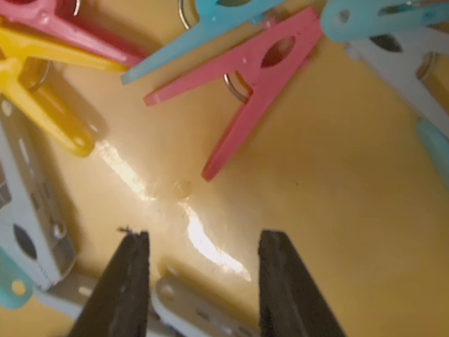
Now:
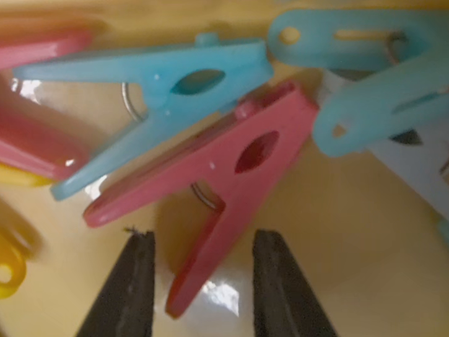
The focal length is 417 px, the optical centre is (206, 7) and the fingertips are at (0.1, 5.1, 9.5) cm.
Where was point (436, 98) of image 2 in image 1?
[411, 9]
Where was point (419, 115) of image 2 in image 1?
[399, 22]
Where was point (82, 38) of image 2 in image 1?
out of view
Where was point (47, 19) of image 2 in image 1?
out of view
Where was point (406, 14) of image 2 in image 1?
out of view
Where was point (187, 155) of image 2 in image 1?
[226, 52]
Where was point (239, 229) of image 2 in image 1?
[260, 114]
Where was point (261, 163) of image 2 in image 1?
[280, 61]
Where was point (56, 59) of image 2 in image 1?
out of view
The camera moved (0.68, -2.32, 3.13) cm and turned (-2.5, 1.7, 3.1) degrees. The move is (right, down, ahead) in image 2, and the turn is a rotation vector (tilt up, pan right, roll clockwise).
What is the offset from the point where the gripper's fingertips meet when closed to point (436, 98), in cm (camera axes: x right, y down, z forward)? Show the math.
In image 1: (411, 9)
Lens distortion: small
Without the rotation = (411, 9) rotated by (2.5, -1.7, -3.1) degrees = (395, -20)
Shift in y = -20 − 98 = -118 px
Pixels from centre = -20 − 7 = -27 px
Depth = (focal length × move down − pixels from centre × move ahead) / shift = (417 × (-2.32) − (-27) × 3.13) / (-118) = (-967.44 − (-84.51)) / (-118) = -882.93 / (-118) = 7.5 cm
Right of the camera = (x − centre x) × depth / focal length = (436 − 206) × 7.5 / 417 = 4.1 cm
Down from the camera = (y − centre y) × depth / focal length = (98 − 7) × 7.5 / 417 = 1.6 cm
From the fingertips = (right, down, depth) − fingertips = (4.1, 1.6, 7.5) − (0.1, 5.1, 9.5) = (4.0, -3.5, -2.0) cm
Is that point where the fingertips would close? no
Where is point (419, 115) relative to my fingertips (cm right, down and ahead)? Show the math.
In image 1: (399, 22)
Lens distortion: small
Without the rotation = (399, 22) rotated by (2.5, -1.7, -3.1) degrees = (384, -6)
Shift in y = -6 − 115 = -121 px
Pixels from centre = -6 − 7 = -13 px
Depth = (focal length × move down − pixels from centre × move ahead) / shift = (417 × (-2.32) − (-13) × 3.13) / (-121) = (-967.44 − (-40.69)) / (-121) = -926.75 / (-121) = 7.7 cm
Right of the camera ≈ 3.9 cm
Down from the camera ≈ 1.8 cm
From the fingertips = (right, down, depth) − fingertips = (3.9, 1.8, 7.7) − (0.1, 5.1, 9.5) = (3.8, -3.3, -1.8) cm
Is that point where the fingertips would close? no
